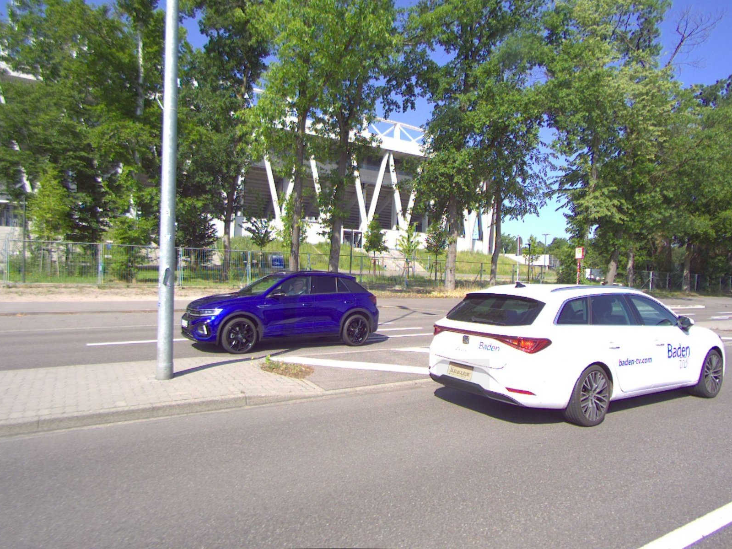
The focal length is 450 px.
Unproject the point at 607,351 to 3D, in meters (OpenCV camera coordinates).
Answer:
(2.59, 0.80, 4.99)

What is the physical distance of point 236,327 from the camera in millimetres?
8378

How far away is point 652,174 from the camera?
34.1m

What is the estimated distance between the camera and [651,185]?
1244 inches

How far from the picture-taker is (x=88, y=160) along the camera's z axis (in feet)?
99.5

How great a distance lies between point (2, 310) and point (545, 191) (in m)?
28.5

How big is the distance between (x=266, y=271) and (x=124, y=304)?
70.7ft

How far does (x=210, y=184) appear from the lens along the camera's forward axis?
26344 millimetres

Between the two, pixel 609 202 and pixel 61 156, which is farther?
pixel 609 202

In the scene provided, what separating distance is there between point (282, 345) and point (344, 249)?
5960 cm

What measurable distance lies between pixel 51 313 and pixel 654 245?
206ft

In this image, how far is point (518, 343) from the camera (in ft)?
14.2

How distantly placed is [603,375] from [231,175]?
26.9m

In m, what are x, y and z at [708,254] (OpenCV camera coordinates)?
(40.90, -2.31, 56.30)

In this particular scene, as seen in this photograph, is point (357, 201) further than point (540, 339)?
Yes

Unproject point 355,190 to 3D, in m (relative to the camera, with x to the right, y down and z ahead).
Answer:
(-1.92, -13.95, 77.56)

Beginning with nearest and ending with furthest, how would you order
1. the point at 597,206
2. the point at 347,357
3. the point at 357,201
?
1. the point at 347,357
2. the point at 597,206
3. the point at 357,201

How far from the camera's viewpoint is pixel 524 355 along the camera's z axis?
4.29m

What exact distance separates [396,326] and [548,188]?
1327 inches

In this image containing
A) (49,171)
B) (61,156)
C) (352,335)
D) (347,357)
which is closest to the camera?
(347,357)

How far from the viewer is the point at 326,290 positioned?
9.84 meters

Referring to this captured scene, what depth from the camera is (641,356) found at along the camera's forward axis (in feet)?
17.6

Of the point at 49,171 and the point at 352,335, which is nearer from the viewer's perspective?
the point at 352,335
